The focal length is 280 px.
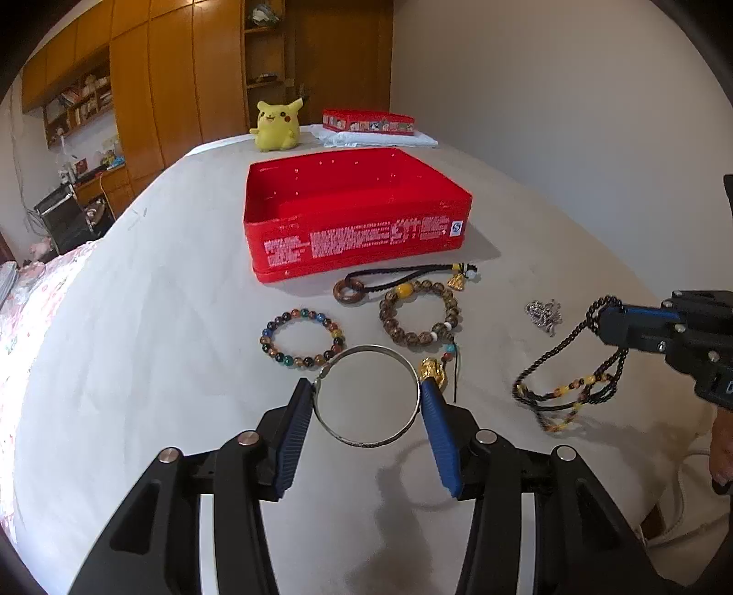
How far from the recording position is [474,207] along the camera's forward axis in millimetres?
413

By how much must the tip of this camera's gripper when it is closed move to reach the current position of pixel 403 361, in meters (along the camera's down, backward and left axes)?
(-0.012, 0.001, -0.018)

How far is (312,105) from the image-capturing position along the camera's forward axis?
6.845 ft

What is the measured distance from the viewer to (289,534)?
120 millimetres

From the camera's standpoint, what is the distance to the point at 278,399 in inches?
7.20

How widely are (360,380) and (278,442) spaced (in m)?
0.056

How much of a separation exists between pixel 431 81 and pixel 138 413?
2291mm

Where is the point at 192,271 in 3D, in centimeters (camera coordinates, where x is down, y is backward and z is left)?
(-4.7, -28.1, 20.3)

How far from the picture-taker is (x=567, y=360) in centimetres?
20.8

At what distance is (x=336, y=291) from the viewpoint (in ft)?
0.825

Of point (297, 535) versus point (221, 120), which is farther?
point (221, 120)

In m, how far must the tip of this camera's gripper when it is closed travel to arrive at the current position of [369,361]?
0.011

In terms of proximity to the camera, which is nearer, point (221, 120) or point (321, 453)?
point (321, 453)

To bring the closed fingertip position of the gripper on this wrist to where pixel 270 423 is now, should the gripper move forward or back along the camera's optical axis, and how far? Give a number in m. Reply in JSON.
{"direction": "back", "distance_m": 0.043}

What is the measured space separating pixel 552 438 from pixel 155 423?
0.975 feet

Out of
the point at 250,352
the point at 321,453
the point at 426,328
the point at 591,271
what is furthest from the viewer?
the point at 591,271

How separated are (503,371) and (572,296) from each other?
16.9cm

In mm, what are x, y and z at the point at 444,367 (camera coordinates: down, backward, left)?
(42, -205, -59)

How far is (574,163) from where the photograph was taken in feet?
2.577

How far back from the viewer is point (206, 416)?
0.549 feet

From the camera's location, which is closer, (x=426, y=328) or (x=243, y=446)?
(x=243, y=446)

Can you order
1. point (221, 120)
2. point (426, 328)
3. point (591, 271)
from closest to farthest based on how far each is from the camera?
point (426, 328), point (591, 271), point (221, 120)

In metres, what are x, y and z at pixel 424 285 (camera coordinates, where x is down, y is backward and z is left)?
(-0.024, -0.259, -0.054)

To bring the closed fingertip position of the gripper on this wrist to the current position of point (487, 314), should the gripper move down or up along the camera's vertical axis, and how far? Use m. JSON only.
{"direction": "up", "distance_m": 0.033}

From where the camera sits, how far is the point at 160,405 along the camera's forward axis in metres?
0.168

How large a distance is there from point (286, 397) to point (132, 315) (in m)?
0.215

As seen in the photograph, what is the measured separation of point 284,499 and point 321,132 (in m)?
0.935
